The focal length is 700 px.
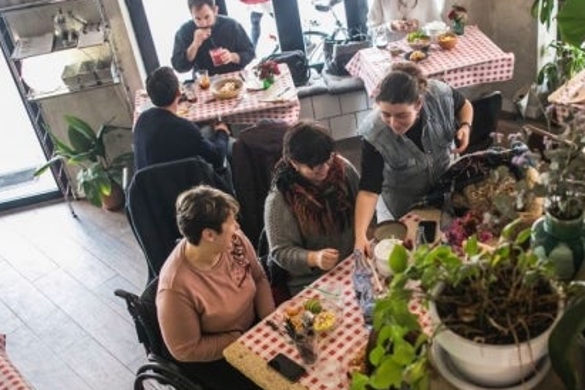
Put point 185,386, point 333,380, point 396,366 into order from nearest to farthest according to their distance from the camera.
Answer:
point 396,366 < point 333,380 < point 185,386

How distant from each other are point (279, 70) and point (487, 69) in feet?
4.67

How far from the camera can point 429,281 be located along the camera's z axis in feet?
3.87

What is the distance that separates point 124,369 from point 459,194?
2194 mm

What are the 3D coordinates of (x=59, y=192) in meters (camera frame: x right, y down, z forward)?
(-1.81, -0.01, 5.62)

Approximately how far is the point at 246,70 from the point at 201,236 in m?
2.53

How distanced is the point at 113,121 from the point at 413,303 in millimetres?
3512

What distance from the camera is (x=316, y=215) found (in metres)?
3.03

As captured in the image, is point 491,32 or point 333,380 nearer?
point 333,380

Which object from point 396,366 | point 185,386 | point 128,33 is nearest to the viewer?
point 396,366

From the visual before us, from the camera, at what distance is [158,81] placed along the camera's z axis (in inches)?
156

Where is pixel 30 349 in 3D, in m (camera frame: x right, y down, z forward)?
(-1.53, 0.91, 4.19)

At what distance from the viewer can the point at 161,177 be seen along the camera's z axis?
324cm

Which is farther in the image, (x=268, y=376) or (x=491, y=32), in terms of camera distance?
(x=491, y=32)

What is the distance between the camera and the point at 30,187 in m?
5.69

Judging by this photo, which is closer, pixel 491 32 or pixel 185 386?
pixel 185 386

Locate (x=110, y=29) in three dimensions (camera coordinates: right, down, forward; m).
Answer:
(-1.26, -1.15, 5.03)

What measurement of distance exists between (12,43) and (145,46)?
94cm

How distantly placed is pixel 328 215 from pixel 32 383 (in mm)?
2052

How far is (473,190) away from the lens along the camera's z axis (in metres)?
2.70

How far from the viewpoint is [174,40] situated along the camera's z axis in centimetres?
511

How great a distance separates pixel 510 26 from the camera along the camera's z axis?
532cm

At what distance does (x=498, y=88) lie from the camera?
18.4ft
